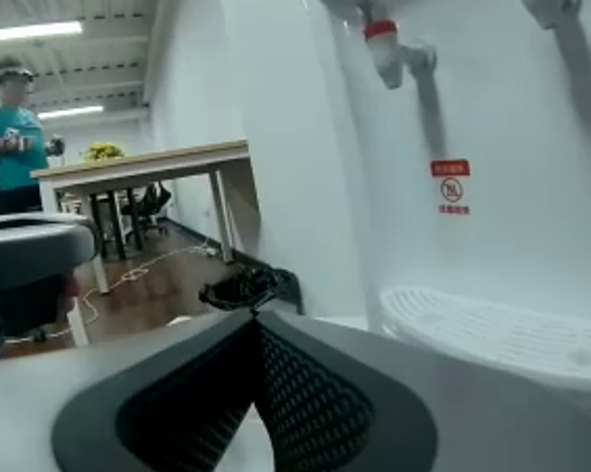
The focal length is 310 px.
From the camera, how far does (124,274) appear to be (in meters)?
2.317

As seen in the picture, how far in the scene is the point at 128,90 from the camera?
398.0 centimetres

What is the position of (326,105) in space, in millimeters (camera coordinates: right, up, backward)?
(64, 250, -574)

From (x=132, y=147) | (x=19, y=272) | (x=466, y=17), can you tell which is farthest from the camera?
(x=132, y=147)

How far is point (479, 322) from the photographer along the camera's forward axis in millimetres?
220

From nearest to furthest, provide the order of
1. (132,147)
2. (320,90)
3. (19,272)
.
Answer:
(19,272), (320,90), (132,147)

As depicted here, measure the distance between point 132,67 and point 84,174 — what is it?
12.872 feet

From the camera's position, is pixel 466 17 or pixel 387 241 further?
pixel 387 241

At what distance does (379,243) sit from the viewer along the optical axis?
30.2 centimetres

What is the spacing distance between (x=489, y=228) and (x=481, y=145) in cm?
6.2

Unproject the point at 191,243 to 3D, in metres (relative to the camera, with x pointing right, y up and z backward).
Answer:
(-1.032, -0.094, -3.063)

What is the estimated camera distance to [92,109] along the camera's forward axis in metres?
3.790

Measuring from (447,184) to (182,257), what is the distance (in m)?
2.607

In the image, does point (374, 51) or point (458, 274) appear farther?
point (458, 274)

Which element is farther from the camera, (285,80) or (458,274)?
(285,80)

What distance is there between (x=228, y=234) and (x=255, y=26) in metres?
1.624

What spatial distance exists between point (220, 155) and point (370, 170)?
3.651ft

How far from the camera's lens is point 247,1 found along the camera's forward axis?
2.355ft

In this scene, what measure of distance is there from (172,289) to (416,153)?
1909 millimetres

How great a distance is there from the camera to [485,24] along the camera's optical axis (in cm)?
16.8

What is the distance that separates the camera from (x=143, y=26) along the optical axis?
308.6 cm

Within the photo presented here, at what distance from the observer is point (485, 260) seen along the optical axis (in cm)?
23.4

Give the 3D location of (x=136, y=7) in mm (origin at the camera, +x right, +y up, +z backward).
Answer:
(-1854, 2612, -2766)
